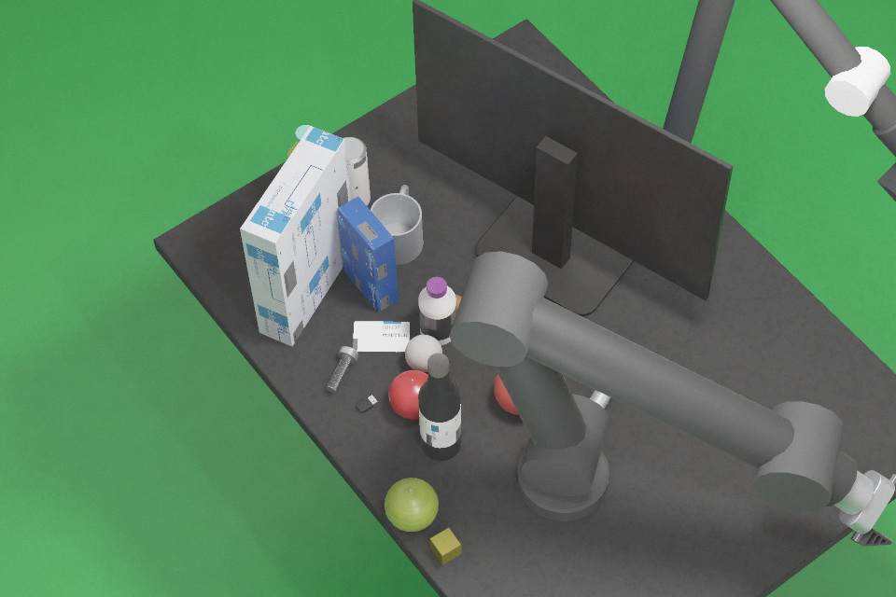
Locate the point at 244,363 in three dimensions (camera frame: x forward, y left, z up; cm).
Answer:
(364.7, 39.9, -12.7)

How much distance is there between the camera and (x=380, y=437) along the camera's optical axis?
9.037 feet

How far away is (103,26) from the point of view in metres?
4.12

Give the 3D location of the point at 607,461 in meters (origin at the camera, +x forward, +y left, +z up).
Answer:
(2.692, -0.230, -0.235)

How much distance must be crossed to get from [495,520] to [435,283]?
0.36m

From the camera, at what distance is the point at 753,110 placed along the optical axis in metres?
3.97

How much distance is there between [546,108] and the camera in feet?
8.71

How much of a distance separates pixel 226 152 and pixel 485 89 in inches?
52.14

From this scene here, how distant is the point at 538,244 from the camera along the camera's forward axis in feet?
9.48

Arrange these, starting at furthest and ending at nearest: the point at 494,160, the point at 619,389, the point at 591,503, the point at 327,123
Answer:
1. the point at 327,123
2. the point at 494,160
3. the point at 591,503
4. the point at 619,389

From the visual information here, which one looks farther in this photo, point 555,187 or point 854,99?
point 555,187

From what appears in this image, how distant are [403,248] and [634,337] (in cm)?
38.1

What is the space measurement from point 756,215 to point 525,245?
103.6cm

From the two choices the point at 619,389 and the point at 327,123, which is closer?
the point at 619,389

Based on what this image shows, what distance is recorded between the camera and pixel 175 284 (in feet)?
12.30

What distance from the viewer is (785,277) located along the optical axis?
2.90 meters

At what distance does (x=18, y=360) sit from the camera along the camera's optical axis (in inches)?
144.00
